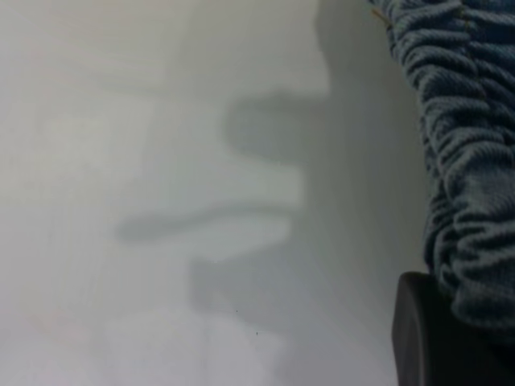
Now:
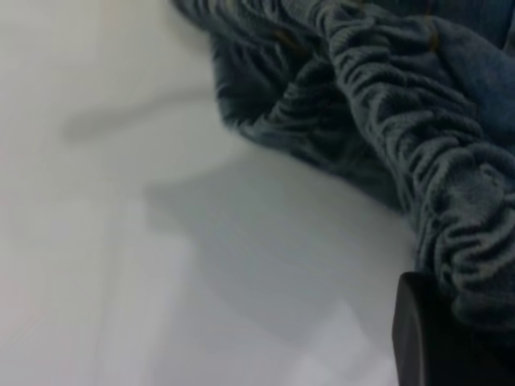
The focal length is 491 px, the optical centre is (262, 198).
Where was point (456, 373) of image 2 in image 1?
on the gripper
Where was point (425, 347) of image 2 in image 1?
on the gripper
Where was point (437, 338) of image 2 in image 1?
on the gripper
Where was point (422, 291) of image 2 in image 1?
on the gripper
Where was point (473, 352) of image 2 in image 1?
on the gripper
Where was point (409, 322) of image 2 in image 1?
on the gripper
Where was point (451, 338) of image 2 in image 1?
on the gripper
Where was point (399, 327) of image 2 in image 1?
on the gripper
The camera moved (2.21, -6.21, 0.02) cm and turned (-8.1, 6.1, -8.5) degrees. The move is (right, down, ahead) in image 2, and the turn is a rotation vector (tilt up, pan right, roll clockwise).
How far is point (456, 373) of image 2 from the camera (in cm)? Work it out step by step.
Same point in image 1: it moves with the camera, so can't triangulate
Estimated depth: about 8.5 cm
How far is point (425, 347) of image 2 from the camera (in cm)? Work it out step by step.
Same point in image 1: it moves with the camera, so can't triangulate
Estimated depth: about 9.5 cm
